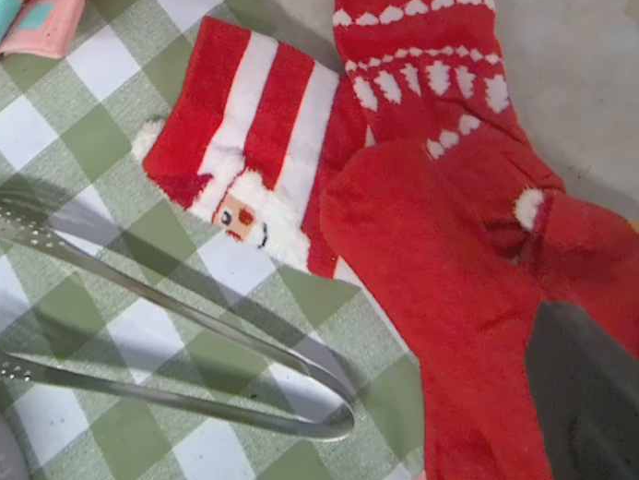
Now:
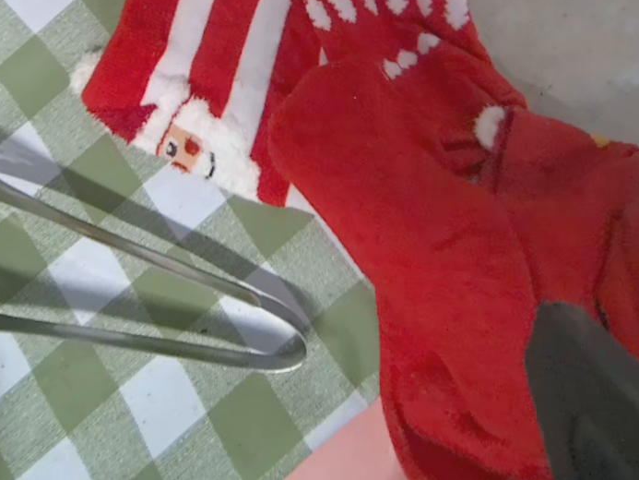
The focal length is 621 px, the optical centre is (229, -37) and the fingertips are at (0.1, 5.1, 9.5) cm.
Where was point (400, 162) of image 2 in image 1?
[445, 242]
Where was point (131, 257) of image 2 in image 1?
[185, 319]
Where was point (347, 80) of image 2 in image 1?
[394, 162]
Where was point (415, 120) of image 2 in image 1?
[457, 200]
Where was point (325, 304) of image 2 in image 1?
[371, 376]
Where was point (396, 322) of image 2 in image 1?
[440, 398]
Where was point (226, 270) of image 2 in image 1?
[276, 338]
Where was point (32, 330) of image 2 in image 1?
[91, 386]
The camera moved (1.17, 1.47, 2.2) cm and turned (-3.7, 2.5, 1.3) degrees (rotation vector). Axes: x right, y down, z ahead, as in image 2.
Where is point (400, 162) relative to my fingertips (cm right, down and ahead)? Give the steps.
Match in image 1: (445, 242)
Lens distortion: small, but non-square pixels can throw off triangulation
Estimated depth ≈ 20.3 cm
Right of the camera ≈ 5.6 cm
Down from the camera ≈ 6.0 cm
Offset = (right, down, depth) - fingertips = (5.6, 6.0, 20.3) - (0.1, 5.1, 9.5) = (5.5, 0.9, 10.8) cm
Between the fingers? no
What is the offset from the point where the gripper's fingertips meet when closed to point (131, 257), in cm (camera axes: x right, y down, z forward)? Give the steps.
Match in image 1: (185, 319)
Lens distortion: small
Corrected for the turn = (185, 319) rotated by (3.7, -2.5, -1.3) degrees = (167, 270)
Parallax in x = 167 - 131 = 36 px
Pixels from centre = 167 - 229 = -62 px
Depth = (focal length * move right - pixels from centre * move ahead) / parallax = (621 * 1.17 - (-62) * 2.2) / 36 = (726.57 - (-136.4)) / 36 = 862.97 / 36 = 24.0 cm
Right of the camera ≈ -3.8 cm
Down from the camera ≈ 10.5 cm
Offset = (right, down, depth) - fingertips = (-3.8, 10.5, 24.0) - (0.1, 5.1, 9.5) = (-3.9, 5.4, 14.5) cm
Between the fingers? no
